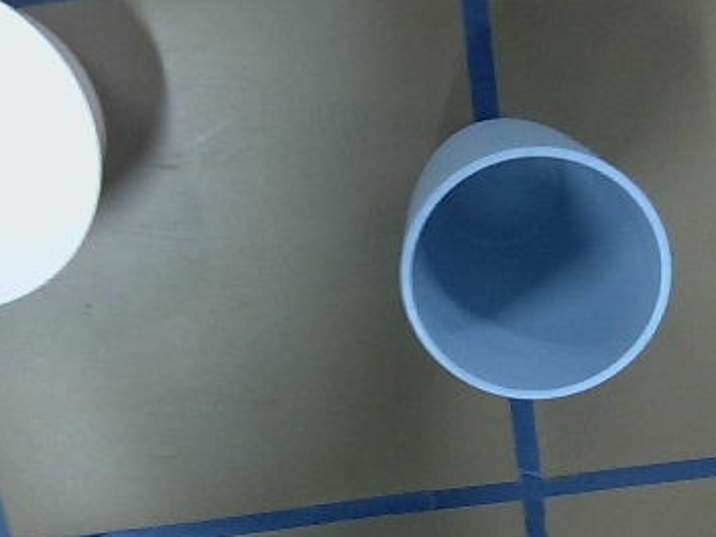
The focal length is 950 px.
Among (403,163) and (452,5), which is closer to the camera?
(452,5)

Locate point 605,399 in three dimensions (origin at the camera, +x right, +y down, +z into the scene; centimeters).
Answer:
(10.8, 5.7, 41.6)

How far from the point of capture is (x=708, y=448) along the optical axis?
42.1 centimetres

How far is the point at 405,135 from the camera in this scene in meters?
0.375

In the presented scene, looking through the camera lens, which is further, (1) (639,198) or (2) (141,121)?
(2) (141,121)

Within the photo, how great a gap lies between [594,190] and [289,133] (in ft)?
0.400

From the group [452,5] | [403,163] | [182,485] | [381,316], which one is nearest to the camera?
[452,5]

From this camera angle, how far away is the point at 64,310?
0.407 metres

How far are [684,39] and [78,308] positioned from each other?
0.882ft

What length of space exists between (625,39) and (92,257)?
0.231 metres

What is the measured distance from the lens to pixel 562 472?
42.6 cm

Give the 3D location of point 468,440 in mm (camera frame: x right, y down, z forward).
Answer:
(49, 76, 425)

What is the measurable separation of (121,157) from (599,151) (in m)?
0.191

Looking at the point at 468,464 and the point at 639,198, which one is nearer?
the point at 639,198

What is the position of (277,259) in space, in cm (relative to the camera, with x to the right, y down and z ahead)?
(-3.3, -0.4, 39.6)

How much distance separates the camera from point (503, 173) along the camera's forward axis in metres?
0.365

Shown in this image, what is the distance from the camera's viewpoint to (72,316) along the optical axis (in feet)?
1.338

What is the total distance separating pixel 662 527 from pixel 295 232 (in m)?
0.215

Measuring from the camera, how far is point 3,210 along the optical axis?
38.4 cm

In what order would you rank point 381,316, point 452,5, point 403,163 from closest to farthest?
point 452,5 → point 403,163 → point 381,316

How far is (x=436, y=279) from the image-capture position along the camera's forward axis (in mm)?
328

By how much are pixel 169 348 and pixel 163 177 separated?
3.00 inches

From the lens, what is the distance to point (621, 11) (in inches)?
13.94
